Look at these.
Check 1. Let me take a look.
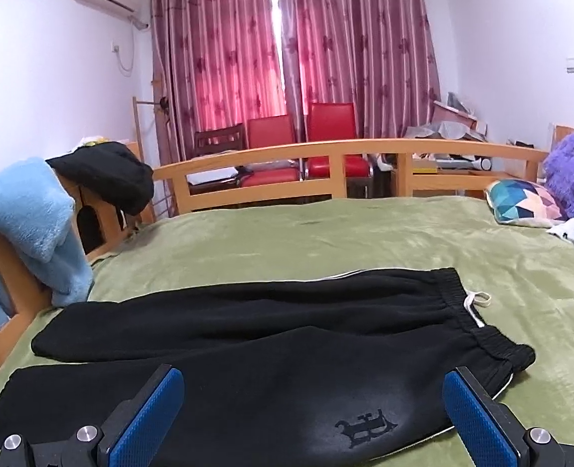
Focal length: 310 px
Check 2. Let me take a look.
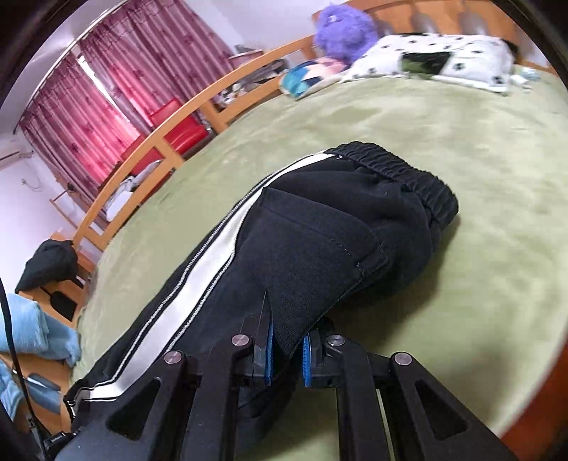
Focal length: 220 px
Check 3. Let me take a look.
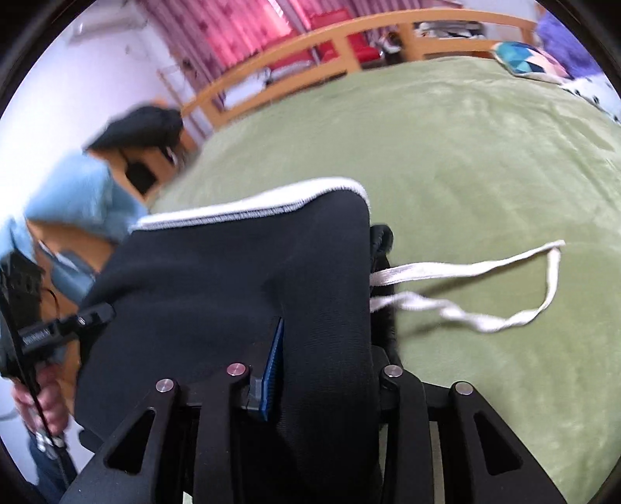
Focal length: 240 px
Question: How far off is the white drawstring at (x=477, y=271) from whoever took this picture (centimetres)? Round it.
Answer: 17 cm

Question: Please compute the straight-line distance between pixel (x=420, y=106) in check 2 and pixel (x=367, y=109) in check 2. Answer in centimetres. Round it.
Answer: 13 cm

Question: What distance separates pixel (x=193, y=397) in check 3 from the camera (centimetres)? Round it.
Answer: 7 cm

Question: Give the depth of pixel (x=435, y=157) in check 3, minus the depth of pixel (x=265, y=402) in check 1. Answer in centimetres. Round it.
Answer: -8 cm

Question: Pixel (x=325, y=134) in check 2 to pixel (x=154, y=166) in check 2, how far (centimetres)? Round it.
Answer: 171 cm

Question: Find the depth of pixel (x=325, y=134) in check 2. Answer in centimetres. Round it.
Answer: 41 cm

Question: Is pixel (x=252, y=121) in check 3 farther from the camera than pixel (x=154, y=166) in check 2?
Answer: no

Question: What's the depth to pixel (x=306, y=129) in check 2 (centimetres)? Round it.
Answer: 48 cm

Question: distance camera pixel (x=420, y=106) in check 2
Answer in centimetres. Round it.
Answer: 32 cm

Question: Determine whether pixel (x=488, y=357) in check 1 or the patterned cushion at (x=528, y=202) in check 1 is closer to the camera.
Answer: pixel (x=488, y=357) in check 1

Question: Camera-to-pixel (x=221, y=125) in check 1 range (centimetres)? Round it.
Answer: 240 cm

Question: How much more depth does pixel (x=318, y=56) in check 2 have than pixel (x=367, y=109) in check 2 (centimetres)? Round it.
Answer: 47 cm

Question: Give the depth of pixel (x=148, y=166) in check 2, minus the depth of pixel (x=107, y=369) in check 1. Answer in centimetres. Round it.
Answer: 109 cm

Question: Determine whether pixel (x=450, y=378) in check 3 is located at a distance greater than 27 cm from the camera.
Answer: no

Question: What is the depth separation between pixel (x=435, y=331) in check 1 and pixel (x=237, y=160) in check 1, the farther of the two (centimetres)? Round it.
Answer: 75 cm

